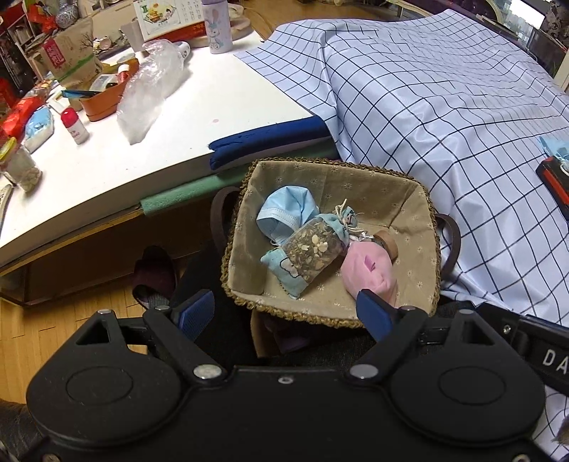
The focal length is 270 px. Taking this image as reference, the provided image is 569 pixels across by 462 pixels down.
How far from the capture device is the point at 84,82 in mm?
428

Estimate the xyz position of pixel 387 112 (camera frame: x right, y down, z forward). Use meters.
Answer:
(0.144, -0.173, 0.336)

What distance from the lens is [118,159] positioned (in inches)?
14.94

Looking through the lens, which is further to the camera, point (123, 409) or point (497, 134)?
point (497, 134)

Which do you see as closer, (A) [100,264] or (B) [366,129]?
(B) [366,129]

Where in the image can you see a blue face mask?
(288, 210)

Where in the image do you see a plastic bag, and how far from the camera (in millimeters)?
(149, 89), 422 millimeters

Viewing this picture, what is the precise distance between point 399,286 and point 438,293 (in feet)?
0.221

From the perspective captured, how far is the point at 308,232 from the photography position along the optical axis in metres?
0.316

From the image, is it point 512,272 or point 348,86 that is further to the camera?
point 348,86

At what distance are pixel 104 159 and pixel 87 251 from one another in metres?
0.365

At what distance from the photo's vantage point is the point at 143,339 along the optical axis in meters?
0.085

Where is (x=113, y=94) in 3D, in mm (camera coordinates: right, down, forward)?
(-364, -289, 413)

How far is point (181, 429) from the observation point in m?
0.040

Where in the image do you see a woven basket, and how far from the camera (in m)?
(356, 185), 0.331 m

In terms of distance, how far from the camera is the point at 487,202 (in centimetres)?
24.0

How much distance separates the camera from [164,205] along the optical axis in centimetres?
39.9

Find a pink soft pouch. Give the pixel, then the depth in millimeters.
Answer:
[370,270], 272 millimeters

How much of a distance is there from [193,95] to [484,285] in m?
0.574

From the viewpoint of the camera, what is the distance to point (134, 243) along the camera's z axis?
1.974ft

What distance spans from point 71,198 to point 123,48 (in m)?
0.705

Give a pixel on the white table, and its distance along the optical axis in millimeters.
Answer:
(178, 117), 423 millimeters
